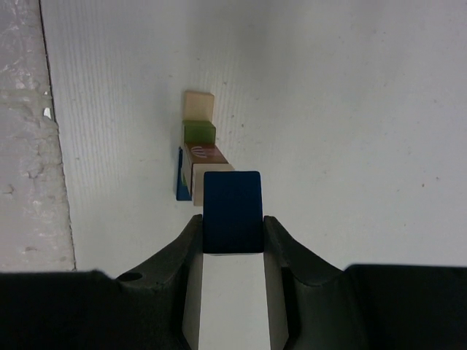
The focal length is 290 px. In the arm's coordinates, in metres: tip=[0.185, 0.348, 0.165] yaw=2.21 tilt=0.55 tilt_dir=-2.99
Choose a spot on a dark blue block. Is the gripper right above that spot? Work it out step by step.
Dark blue block: at (232, 211)
Where the gripper would land: (236, 214)
Error right in the picture ≈ -0.005 m
Error up in the picture ≈ 0.008 m
Picture right, in the arm's axes = (cos(yaw), sin(yaw)) = (cos(2.21), sin(2.21)) = (-0.597, 0.803)
Picture up, in the arm's axes = (-sin(yaw), cos(yaw)) = (-0.803, -0.597)
Move = error right × picture right + error up × picture up = -0.005 × (-0.597, 0.803) + 0.008 × (-0.803, -0.597) = (-0.003, -0.009) m
New position = tip + move = (0.185, 0.348) + (-0.003, -0.009) = (0.182, 0.339) m
Distance to move = √((-0.003)² + (-0.009)²) = 0.009 m
Lined up (within 0.02 m)? 0.009 < 0.02, so yes
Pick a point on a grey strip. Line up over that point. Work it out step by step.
Grey strip: at (29, 131)
Where the gripper would land: (236, 214)
Error right in the picture ≈ -0.149 m
Error up in the picture ≈ 0.014 m
Picture right, in the arm's axes = (cos(yaw), sin(yaw)) = (cos(2.21), sin(2.21)) = (-0.597, 0.803)
Picture up, in the arm's axes = (-sin(yaw), cos(yaw)) = (-0.803, -0.597)
Move = error right × picture right + error up × picture up = -0.149 × (-0.597, 0.803) + 0.014 × (-0.803, -0.597) = (0.078, -0.128) m
New position = tip + move = (0.185, 0.348) + (0.078, -0.128) = (0.263, 0.220) m
Distance to move = √(0.078² + (-0.128)²) = 0.150 m
Lined up before moving (within 0.02 m)? 0.150 ≥ 0.02, so no
